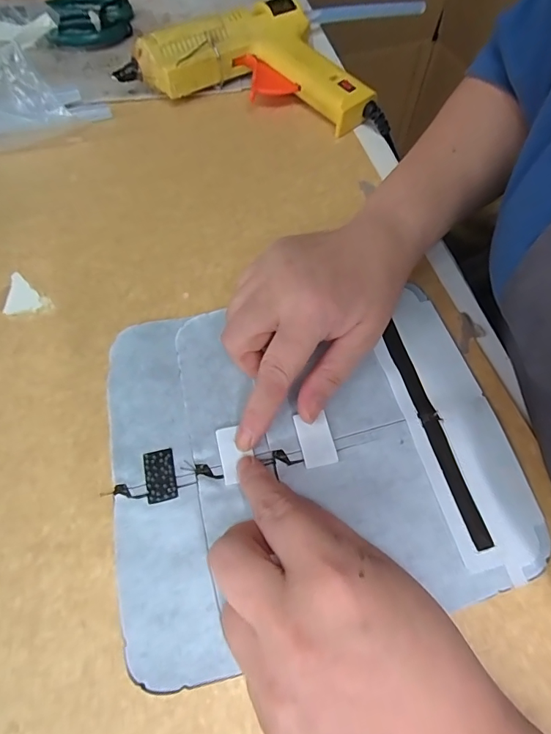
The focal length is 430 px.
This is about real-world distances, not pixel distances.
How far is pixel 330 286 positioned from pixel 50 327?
19.0 cm

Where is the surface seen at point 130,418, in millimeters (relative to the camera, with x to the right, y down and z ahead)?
(-85, 31, 256)

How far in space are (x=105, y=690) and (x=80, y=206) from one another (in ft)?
1.025

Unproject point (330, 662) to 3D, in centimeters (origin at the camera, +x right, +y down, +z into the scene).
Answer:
(1.9, 10.4, 14.9)

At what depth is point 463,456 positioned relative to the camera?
238 millimetres

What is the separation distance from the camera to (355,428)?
0.801 feet

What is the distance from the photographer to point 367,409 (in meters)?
0.249

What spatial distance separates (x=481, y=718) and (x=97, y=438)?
221 mm

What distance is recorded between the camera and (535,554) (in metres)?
0.212

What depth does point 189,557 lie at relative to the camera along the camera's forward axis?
0.219 meters

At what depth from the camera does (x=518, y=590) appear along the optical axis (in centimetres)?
20.6

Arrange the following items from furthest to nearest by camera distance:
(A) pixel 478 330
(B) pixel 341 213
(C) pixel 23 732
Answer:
(B) pixel 341 213, (A) pixel 478 330, (C) pixel 23 732

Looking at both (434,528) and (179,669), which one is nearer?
(179,669)

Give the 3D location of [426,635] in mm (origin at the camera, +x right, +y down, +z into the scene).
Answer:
(58, 102, 159)

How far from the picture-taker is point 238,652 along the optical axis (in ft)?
0.564

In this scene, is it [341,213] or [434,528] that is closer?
[434,528]

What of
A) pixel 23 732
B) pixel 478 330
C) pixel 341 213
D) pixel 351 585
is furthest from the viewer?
pixel 341 213

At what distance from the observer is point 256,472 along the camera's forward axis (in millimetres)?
216

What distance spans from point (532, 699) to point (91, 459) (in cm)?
24.8

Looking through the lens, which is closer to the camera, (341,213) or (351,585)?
(351,585)

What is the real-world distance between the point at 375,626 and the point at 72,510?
0.165 meters

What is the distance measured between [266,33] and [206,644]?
0.472 m

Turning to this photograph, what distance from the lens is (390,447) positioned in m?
0.238
